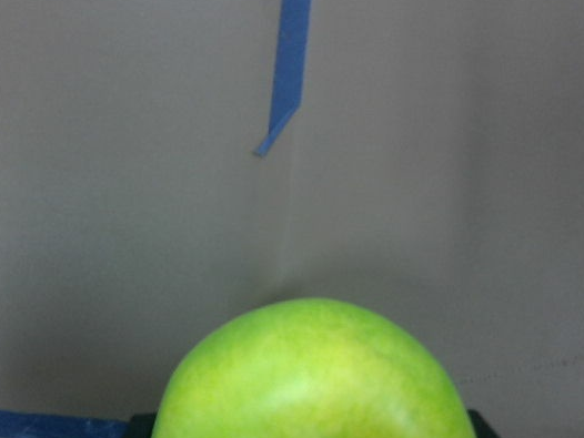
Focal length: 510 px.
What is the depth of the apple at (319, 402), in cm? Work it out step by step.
Real size: about 7.8 cm
Endpoints: (161, 402), (461, 402)
Size in the image = 461 - 161 = 300 px
Depth = focal length * real size / size in the image = 510 * 7.8 / 300 = 13.3 cm
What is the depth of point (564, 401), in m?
0.18
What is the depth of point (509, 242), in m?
0.17
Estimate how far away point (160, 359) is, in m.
0.18
